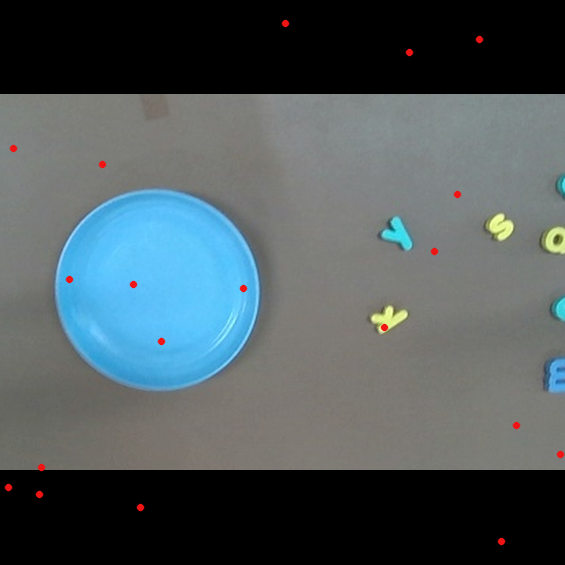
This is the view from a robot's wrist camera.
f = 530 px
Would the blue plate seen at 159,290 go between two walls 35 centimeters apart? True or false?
true
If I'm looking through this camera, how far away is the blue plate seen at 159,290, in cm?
The camera is 53.6 centimeters from the blue plate seen at 159,290.
